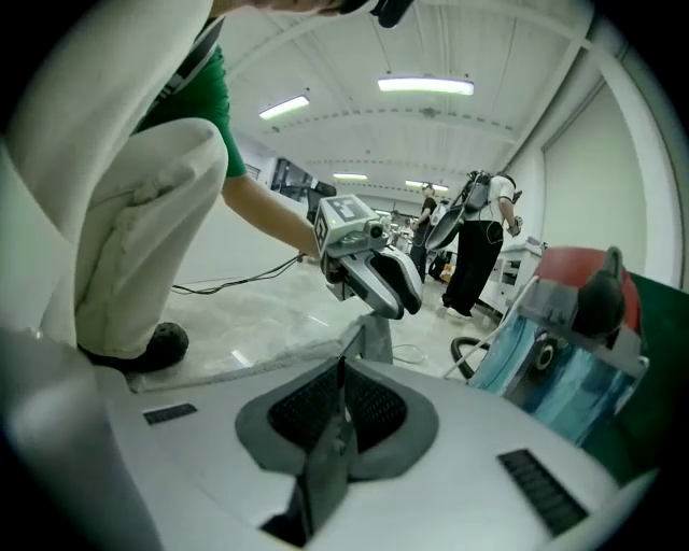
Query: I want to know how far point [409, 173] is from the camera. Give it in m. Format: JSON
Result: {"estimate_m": 4.27}
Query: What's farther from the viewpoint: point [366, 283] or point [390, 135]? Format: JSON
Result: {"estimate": "point [390, 135]"}
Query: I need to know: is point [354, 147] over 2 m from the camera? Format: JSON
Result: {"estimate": true}
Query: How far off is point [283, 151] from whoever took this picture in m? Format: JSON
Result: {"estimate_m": 4.26}
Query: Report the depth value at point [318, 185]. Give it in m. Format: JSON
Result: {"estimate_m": 2.19}
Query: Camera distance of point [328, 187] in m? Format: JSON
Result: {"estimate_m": 2.27}
